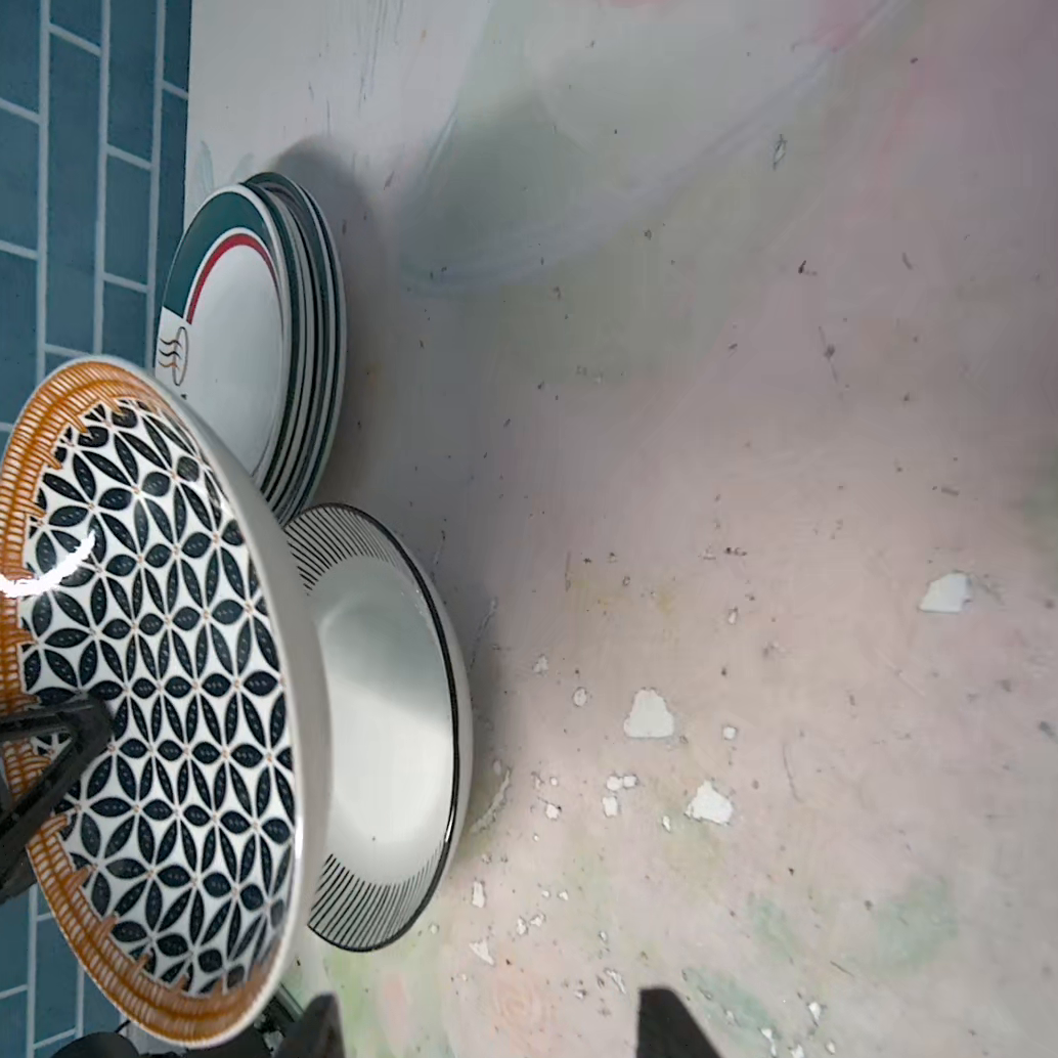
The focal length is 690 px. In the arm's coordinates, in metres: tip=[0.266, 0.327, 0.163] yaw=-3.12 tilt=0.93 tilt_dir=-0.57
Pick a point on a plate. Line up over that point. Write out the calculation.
Plate: at (142, 602)
Spot straight below the gripper: (876, 820)
Gap right in the picture ~ -0.216 m
Gap up in the picture ~ 0.058 m
Picture right, in the arm's axes = (cos(yaw), sin(yaw)) = (cos(-3.12), sin(-3.12)) = (-1.000, -0.022)
Picture up, in the arm's axes = (-sin(yaw), cos(yaw)) = (0.022, -1.000)
Move = gap right * picture right + gap up * picture up = -0.216 * (-1.000, -0.022) + 0.058 * (0.022, -1.000) = (0.217, -0.053) m
Goal = tip + move = (0.266, 0.327) + (0.217, -0.053) = (0.483, 0.274) m
Distance to move = sqrt(0.217**2 + (-0.053)**2) = 0.223 m
Lined up before the move (within 0.02 m)? 0.223 >= 0.02, so no
